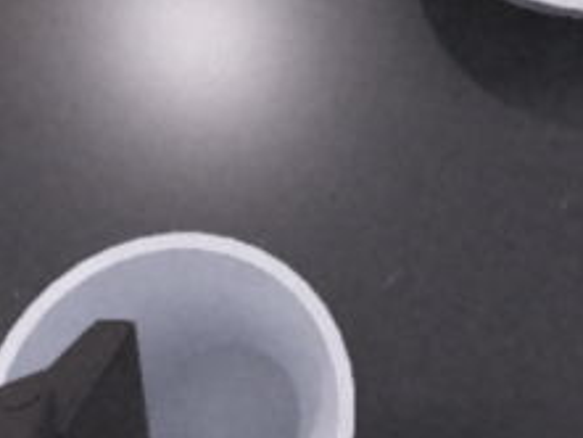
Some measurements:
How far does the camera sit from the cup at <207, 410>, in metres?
0.249 m
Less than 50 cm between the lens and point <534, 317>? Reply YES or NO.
YES
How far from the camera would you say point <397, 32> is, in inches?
11.1 in
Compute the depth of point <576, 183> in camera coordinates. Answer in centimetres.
26.4 cm
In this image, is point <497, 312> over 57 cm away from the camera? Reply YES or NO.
NO
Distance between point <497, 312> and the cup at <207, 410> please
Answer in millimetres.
96 mm
